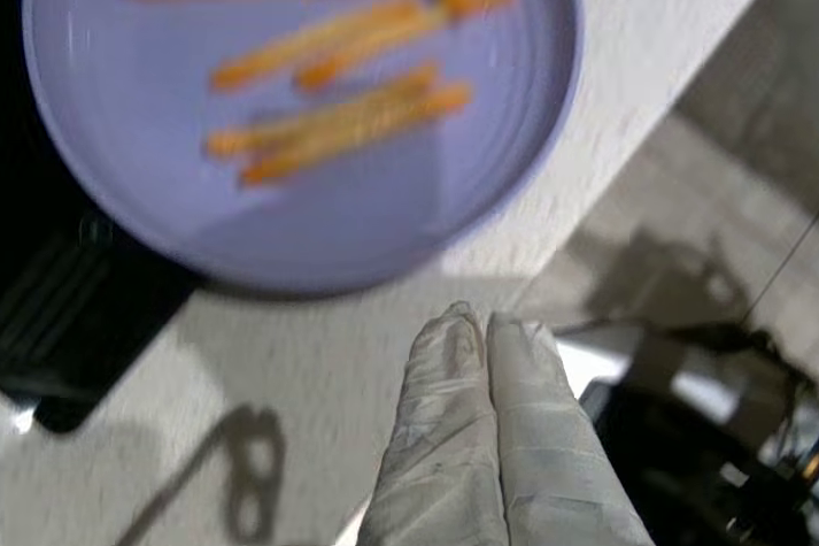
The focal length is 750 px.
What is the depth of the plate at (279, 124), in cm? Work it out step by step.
Real size ≈ 18.9 cm
Opposite edges: (45, 124), (559, 124)
Size in pixels = 559 - 45 = 514 px
Distance from the camera = focal length × real size / size in pixels = 750 × 18.9 / 514 = 27.6 cm
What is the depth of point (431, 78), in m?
0.294
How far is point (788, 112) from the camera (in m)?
1.104
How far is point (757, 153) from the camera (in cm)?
109.8
